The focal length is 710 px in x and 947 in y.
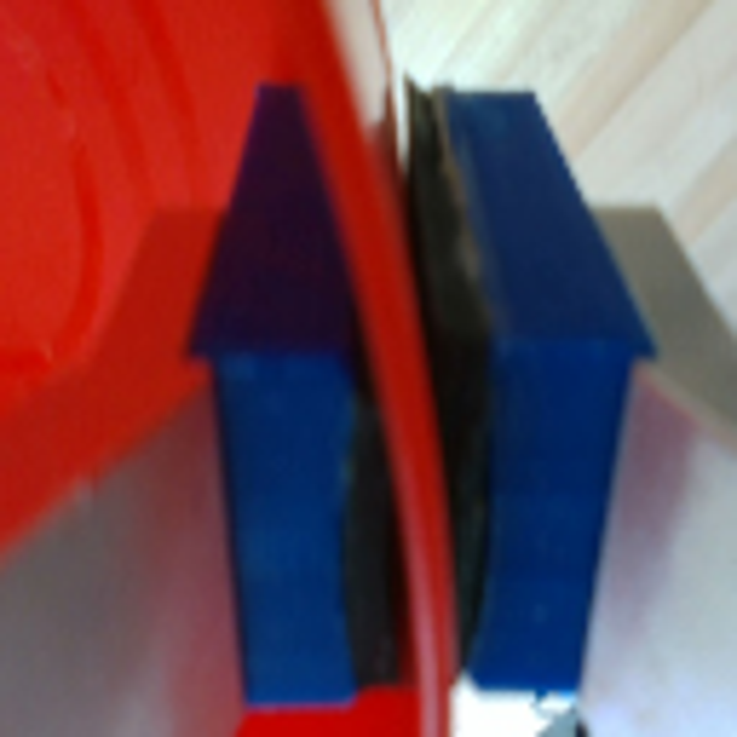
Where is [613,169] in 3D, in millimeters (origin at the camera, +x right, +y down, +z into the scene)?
(167, -101, 490)

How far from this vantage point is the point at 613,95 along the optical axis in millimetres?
470

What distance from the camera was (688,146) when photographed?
1.587 feet

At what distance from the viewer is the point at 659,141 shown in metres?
0.482

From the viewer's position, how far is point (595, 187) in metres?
0.495

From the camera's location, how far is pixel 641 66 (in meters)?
0.463

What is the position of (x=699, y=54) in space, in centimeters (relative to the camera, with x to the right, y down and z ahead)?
(21.2, -15.0, 46.0)

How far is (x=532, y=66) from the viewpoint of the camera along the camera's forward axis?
463 millimetres

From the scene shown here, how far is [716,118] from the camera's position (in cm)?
47.6

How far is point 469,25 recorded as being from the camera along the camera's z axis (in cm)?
45.4

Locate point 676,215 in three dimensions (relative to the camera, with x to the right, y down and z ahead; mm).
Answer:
(215, -79, 503)

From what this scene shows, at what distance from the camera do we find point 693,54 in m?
0.460
